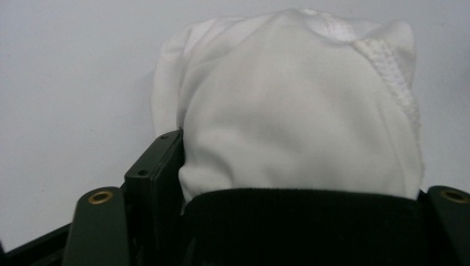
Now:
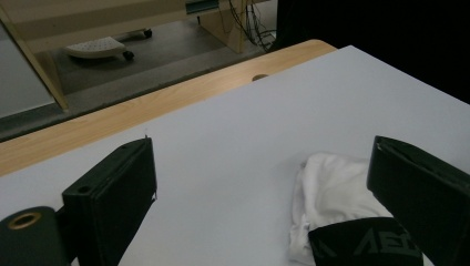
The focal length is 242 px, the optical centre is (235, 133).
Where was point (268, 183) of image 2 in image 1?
[121, 113]
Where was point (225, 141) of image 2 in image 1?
[55, 42]
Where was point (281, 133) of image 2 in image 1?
[170, 20]
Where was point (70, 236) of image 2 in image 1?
on the gripper
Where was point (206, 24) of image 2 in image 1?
out of view
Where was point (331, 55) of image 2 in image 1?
out of view
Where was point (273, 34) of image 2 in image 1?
out of view
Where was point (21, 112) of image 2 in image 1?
out of view
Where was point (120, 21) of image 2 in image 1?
out of view
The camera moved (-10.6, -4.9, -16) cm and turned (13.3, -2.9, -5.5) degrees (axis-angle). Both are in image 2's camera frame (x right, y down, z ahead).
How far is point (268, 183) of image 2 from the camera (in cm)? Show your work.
In image 1: (121, 113)
Lens distortion: small
With the camera's turn undone = (121, 113) rotated by (-13.3, 2.9, 5.5) degrees = (135, 159)
Parallax in x = 135 - 268 = -133 px
Pixels from centre = 135 - 235 = -100 px
Depth = (focal length * move right - pixels from centre * move ahead) / parallax = (242 * (-10.6) - (-100) * (-16)) / (-133) = (-2565.2 - 1600) / (-133) = -4165.2 / (-133) = 31.3 cm
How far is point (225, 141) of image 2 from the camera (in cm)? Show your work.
In image 1: (55, 42)
Lens distortion: small
With the camera's turn undone = (55, 42) rotated by (-13.3, 2.9, 5.5) degrees = (90, 89)
Parallax in x = 90 - 225 = -135 px
Pixels from centre = 90 - 235 = -145 px
Depth = (focal length * move right - pixels from centre * move ahead) / parallax = (242 * (-10.6) - (-145) * (-16)) / (-135) = (-2565.2 - 2320) / (-135) = -4885.2 / (-135) = 36.2 cm
